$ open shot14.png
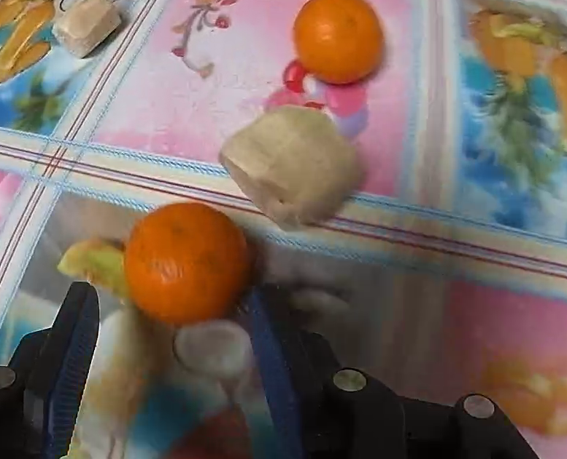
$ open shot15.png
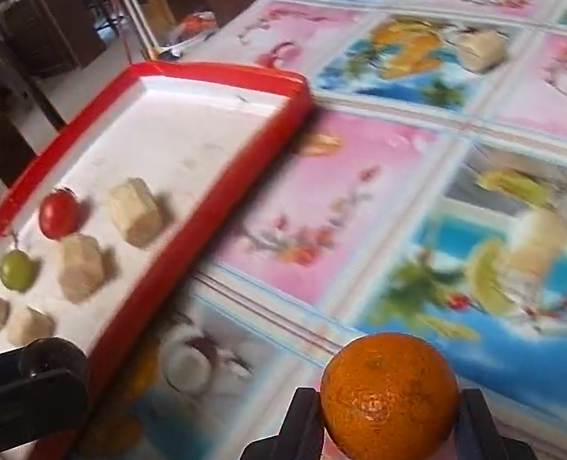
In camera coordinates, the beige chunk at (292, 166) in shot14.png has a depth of 0.121 m.
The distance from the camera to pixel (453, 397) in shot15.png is 0.101 m.
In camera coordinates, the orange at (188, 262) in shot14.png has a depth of 0.112 m.
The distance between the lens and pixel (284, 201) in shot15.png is 0.255 m.
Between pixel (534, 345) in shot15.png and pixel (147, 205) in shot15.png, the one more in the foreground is pixel (534, 345) in shot15.png.
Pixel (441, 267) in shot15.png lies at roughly 0.192 m from the camera.
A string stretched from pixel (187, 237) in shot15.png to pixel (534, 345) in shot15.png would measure 0.165 m.
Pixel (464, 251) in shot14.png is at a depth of 0.137 m.
